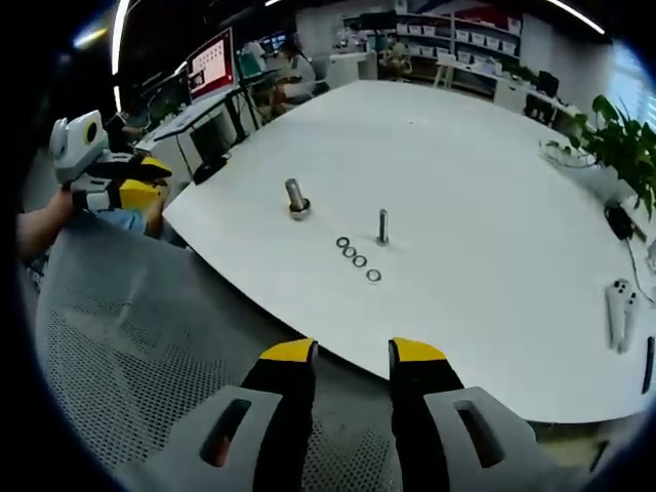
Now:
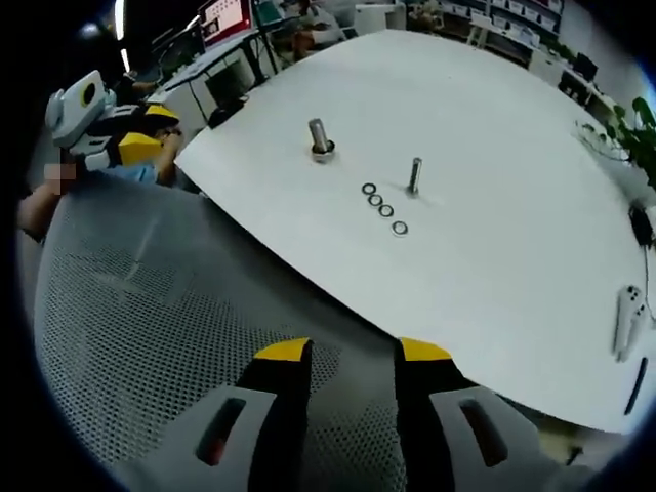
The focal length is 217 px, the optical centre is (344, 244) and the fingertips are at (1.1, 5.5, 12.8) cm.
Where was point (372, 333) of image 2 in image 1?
[365, 379]
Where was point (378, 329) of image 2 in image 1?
[370, 374]
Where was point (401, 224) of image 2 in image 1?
[375, 272]
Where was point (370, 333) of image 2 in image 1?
[363, 380]
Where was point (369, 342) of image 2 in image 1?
[363, 387]
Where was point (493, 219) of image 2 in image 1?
[463, 256]
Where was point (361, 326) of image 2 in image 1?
[354, 374]
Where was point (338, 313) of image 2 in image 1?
[331, 363]
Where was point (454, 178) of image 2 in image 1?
[422, 223]
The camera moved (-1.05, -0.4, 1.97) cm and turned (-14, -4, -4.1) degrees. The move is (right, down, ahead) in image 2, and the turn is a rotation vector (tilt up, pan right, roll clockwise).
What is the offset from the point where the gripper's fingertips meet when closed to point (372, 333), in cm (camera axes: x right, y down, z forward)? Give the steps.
In image 1: (365, 379)
Lens distortion: too large to triangulate
Depth by eye ~ 21.0 cm
Right of the camera ~ 2.9 cm
Down from the camera ~ 9.2 cm
From the fingertips = (right, down, depth) - fingertips = (2.9, 9.2, 21.0) - (1.1, 5.5, 12.8) = (1.8, 3.7, 8.2) cm
Would closing now pinch that exact spot? no
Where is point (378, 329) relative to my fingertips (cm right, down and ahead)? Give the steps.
In image 1: (370, 374)
Lens distortion: too large to triangulate
Depth by eye ~ 21.1 cm
Right of the camera ~ 3.6 cm
Down from the camera ~ 8.8 cm
From the fingertips = (right, down, depth) - fingertips = (3.6, 8.8, 21.1) - (1.1, 5.5, 12.8) = (2.5, 3.3, 8.3) cm
Would closing now pinch that exact spot? no
